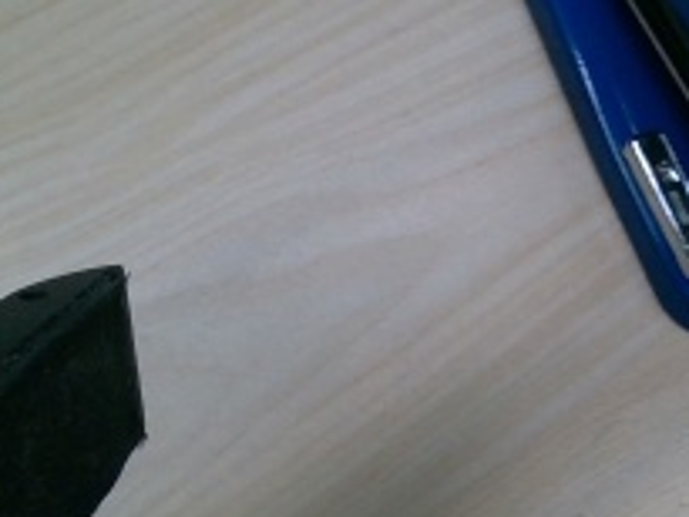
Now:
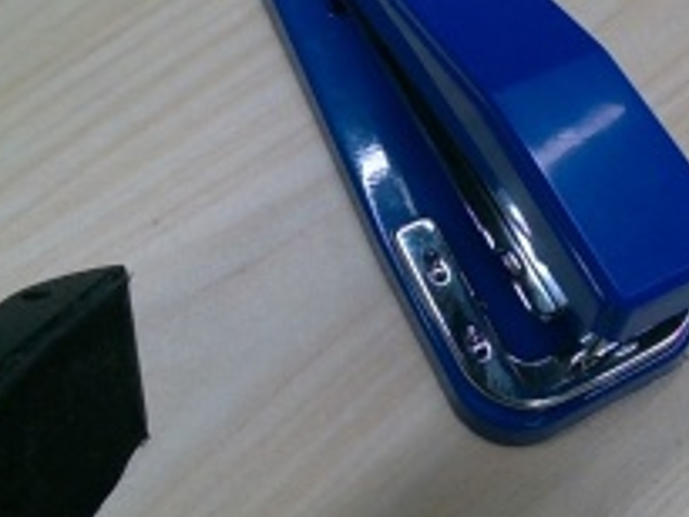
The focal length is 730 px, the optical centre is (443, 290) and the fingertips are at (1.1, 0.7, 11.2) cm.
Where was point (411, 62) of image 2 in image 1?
out of view
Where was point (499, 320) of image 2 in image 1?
out of view
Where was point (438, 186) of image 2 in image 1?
[672, 108]
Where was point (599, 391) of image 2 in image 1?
out of view
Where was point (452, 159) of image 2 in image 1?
out of view
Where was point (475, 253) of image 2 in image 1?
out of view
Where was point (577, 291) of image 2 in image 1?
out of view
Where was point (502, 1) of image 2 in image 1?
out of view
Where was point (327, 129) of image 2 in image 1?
[560, 55]
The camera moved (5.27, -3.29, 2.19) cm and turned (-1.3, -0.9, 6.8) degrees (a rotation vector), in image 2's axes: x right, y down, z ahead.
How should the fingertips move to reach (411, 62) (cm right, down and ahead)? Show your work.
Match in image 1: out of view, so can't triangulate
Depth by eye ≈ 13.8 cm
Right of the camera = (x − centre x) × depth ÷ focal length = (411 − 443) × 13.8 ÷ 730 = -0.6 cm
Down from the camera = (y − centre y) × depth ÷ focal length = (62 − 290) × 13.8 ÷ 730 = -4.3 cm
Offset = (right, down, depth) − fingertips = (-0.6, -4.3, 13.8) − (1.1, 0.7, 11.2) = (-1.7, -5.0, 2.6) cm
Between the fingers? no
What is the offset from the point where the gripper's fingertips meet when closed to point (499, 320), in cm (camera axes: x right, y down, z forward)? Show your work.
Match in image 1: out of view, so can't triangulate
Depth by eye ≈ 14.9 cm
Right of the camera = (x − centre x) × depth ÷ focal length = (499 − 443) × 14.9 ÷ 730 = 1.1 cm
Down from the camera = (y − centre y) × depth ÷ focal length = (320 − 290) × 14.9 ÷ 730 = 0.6 cm
Offset = (right, down, depth) − fingertips = (1.1, 0.6, 14.9) − (1.1, 0.7, 11.2) = (0.0, -0.1, 3.7) cm
Between the fingers? no
